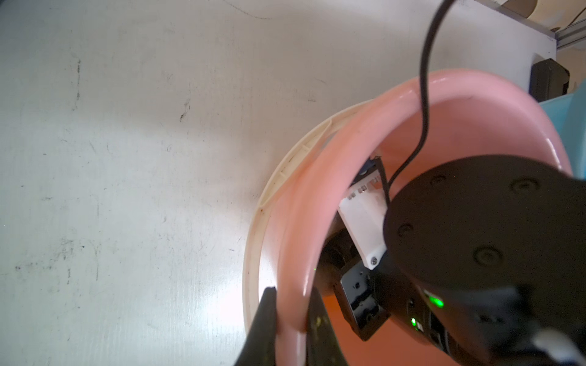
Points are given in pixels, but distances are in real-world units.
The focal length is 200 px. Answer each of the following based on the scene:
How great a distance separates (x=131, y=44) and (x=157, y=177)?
13.1 centimetres

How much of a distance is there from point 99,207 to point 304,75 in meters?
0.271

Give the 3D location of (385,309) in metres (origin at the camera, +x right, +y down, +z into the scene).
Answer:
(0.084, 0.108, 0.185)

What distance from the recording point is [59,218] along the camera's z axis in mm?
194

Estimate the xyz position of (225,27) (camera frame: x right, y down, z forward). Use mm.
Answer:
(-79, -171, 242)

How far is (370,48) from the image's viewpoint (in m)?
0.310

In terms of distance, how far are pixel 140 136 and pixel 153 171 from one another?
3.7 centimetres

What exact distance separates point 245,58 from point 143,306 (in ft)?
0.936

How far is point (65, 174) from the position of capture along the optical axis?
19.5 cm

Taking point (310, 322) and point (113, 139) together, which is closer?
point (310, 322)

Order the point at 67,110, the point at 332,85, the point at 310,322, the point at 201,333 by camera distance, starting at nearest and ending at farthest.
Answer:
1. the point at 310,322
2. the point at 67,110
3. the point at 201,333
4. the point at 332,85

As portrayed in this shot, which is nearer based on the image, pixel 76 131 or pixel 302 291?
pixel 302 291

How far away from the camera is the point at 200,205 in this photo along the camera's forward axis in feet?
0.766

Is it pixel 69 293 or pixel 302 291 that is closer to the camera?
pixel 302 291

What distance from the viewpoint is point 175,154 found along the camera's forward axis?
0.739 ft

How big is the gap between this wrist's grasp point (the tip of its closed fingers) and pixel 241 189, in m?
0.170

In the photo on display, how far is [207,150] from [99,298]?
17.4cm

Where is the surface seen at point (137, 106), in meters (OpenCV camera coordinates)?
(-0.162, -0.074, 0.214)

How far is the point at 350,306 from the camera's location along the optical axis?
18.3 cm

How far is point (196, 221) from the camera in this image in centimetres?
23.2

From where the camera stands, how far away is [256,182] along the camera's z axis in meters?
0.254

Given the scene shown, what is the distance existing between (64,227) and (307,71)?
31.0 cm

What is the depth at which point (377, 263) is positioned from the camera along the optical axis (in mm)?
180

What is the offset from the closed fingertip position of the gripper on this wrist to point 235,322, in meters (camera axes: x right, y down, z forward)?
(-0.069, 0.108, 0.151)

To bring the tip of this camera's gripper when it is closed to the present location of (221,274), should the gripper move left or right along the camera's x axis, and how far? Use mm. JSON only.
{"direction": "left", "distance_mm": 84}

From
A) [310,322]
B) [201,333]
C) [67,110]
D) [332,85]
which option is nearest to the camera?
[310,322]

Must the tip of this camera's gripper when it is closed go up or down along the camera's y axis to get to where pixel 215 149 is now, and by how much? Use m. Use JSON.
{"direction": "up", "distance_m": 0.086}
